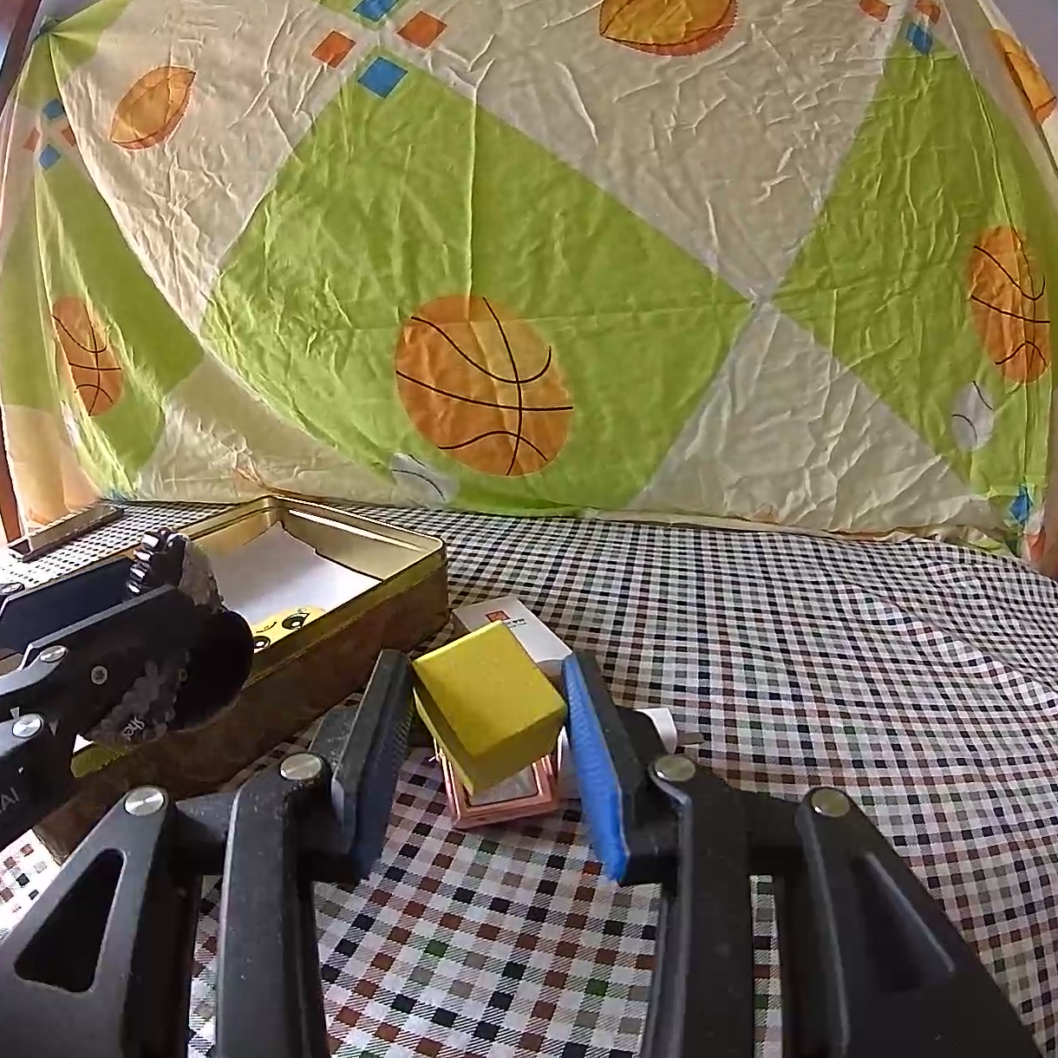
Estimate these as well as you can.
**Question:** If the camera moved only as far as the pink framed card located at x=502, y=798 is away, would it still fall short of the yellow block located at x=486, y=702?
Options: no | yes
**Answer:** no

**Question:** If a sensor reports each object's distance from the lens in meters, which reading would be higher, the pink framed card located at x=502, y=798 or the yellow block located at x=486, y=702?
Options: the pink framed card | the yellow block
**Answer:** the pink framed card

